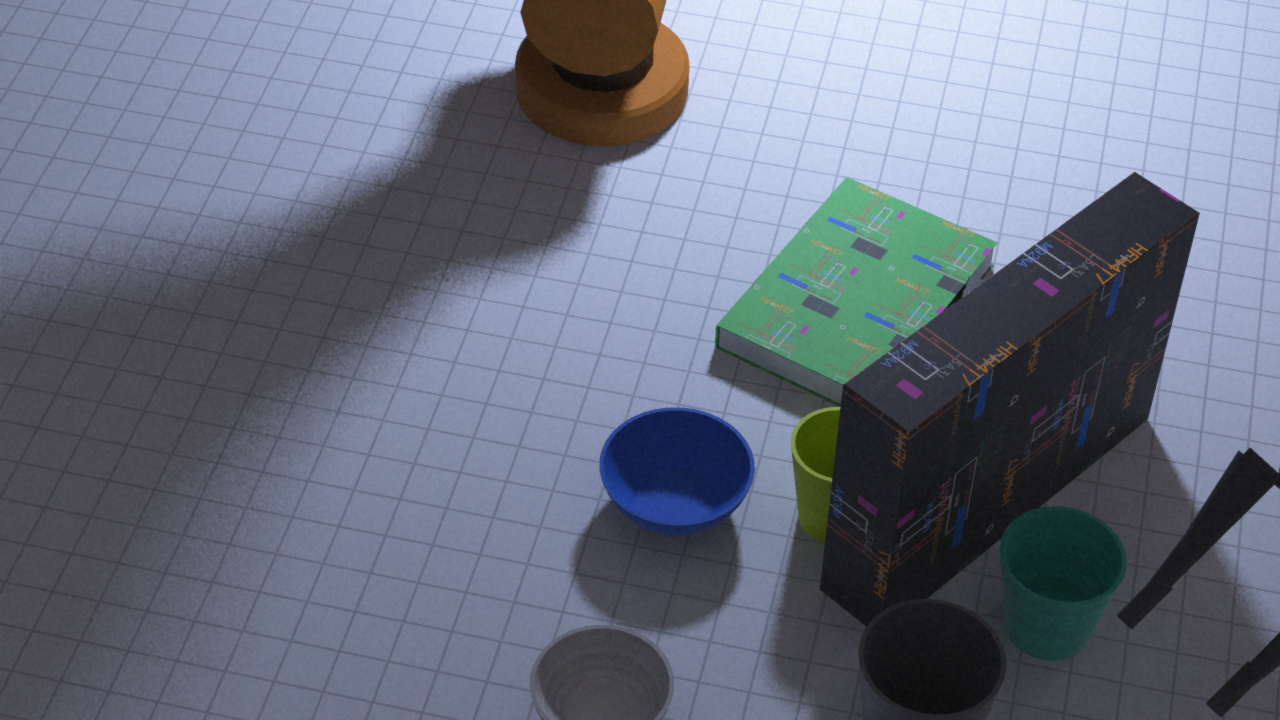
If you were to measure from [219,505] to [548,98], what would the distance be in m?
0.452

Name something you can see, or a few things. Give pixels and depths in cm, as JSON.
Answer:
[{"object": "bowl", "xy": [676, 470], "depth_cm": 173.4}, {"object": "book", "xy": [851, 289], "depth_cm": 183.2}]

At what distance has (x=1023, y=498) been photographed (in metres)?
1.689

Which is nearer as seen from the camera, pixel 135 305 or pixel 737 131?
pixel 135 305

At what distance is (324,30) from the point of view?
2065mm

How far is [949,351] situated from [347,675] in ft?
1.464

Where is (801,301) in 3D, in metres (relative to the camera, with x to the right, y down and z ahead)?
(0.120, -0.043, 1.822)

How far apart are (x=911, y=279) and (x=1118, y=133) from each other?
0.270m

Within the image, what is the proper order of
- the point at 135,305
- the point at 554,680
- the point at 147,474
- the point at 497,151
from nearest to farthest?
the point at 554,680 < the point at 147,474 < the point at 135,305 < the point at 497,151

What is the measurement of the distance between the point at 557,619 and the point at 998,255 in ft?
1.590

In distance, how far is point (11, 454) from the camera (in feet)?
5.706

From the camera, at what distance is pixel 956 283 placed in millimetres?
1838

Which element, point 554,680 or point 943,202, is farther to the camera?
point 943,202

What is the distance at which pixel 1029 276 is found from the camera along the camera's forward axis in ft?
5.201

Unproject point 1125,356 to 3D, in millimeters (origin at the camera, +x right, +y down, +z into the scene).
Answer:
(331, -2, 1678)

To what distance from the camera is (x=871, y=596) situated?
63.86 inches

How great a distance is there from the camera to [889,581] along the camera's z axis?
1.600 meters

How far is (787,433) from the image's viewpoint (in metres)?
1.765
